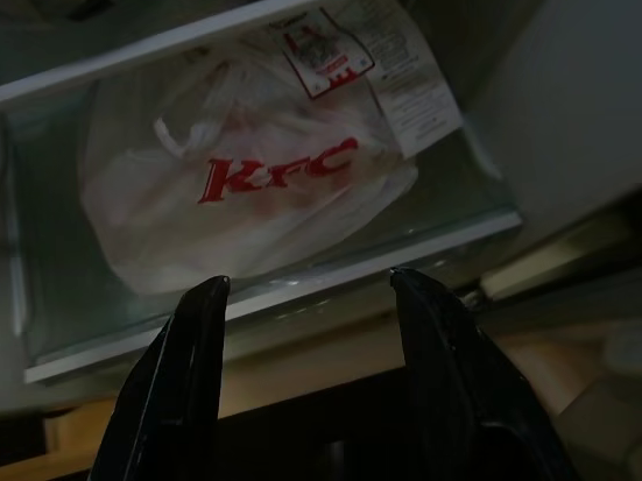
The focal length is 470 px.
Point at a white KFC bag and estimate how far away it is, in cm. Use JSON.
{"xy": [216, 171], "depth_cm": 27.1}
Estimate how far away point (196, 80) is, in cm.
26.9
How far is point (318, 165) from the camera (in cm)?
28.0
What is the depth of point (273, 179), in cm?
28.1
